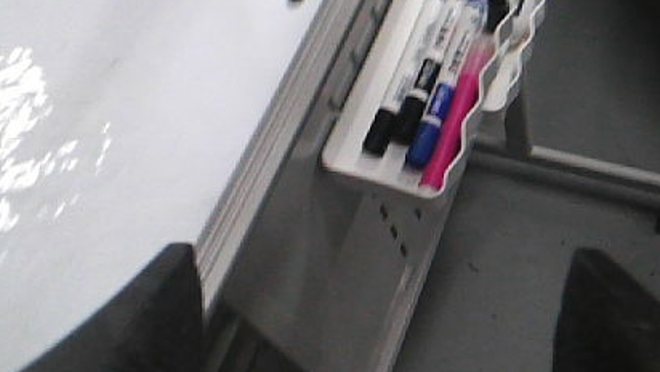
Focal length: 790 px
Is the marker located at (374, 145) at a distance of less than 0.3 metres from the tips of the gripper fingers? Nope.
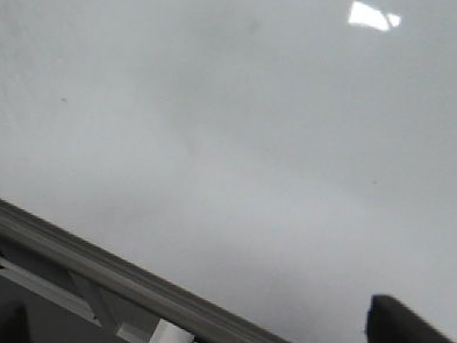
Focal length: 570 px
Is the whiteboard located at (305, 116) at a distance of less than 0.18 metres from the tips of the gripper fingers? Yep.
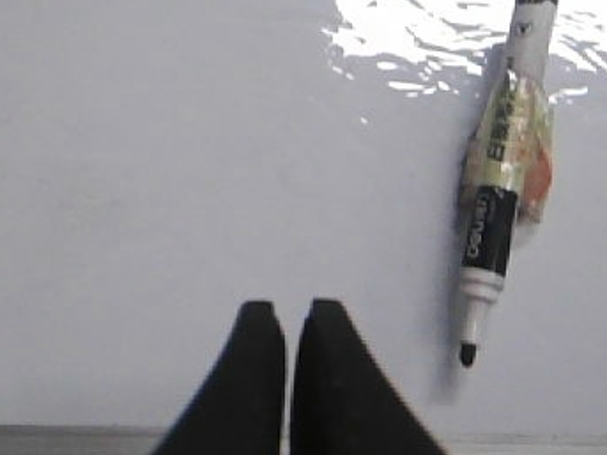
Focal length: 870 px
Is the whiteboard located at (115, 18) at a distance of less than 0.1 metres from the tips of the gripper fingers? Nope.
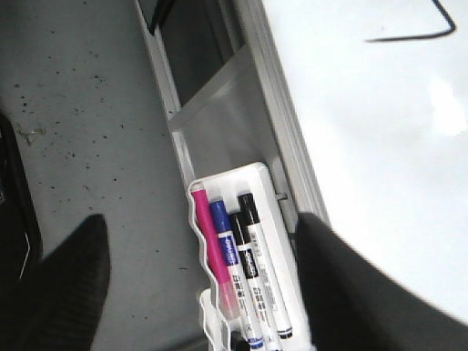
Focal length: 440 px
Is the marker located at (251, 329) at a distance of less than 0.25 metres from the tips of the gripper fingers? Nope.
